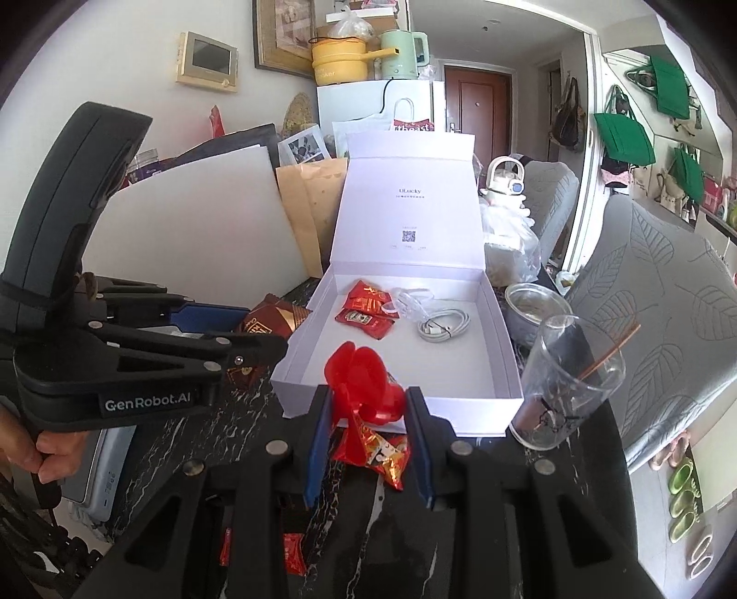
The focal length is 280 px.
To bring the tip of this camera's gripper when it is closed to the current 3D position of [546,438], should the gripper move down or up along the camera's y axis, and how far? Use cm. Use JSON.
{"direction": "down", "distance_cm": 7.0}

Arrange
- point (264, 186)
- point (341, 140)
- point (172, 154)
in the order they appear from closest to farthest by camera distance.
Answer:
point (264, 186)
point (172, 154)
point (341, 140)

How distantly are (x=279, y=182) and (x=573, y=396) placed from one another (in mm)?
469

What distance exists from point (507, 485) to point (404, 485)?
0.591 ft

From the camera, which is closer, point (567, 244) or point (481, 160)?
point (567, 244)

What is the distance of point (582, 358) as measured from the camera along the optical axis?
0.20 metres

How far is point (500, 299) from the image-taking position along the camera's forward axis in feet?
1.37

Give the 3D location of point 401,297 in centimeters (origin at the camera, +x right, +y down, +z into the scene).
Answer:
(5.1, -3.0, 40.3)

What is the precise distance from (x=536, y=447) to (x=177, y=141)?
81.4cm

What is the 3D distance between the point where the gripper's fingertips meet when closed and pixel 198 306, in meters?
0.11

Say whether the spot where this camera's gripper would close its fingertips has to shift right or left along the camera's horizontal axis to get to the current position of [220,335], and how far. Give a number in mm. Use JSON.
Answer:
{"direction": "left", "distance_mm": 71}

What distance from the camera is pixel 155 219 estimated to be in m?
0.26

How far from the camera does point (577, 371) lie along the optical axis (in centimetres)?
20.5

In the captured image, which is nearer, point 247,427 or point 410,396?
point 410,396

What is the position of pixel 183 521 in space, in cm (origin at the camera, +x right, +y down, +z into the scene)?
(-4.3, 4.8, 4.3)

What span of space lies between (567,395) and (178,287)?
428 mm

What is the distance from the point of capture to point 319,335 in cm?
36.6

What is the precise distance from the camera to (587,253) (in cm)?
162.5

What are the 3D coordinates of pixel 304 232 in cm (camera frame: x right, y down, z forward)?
(-10.2, -14.2, 44.3)

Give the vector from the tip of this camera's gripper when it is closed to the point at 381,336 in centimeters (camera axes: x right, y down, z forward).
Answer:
(1.8, -1.5, 22.6)

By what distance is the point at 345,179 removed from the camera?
1.481 ft

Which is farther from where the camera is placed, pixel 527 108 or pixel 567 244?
pixel 527 108

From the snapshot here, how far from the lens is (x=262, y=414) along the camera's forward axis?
0.28 meters

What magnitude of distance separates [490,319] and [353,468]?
0.23 meters

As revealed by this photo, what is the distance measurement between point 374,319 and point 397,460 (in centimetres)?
20.1

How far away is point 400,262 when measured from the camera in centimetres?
39.3

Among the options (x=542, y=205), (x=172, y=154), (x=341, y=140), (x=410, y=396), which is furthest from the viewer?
(x=341, y=140)
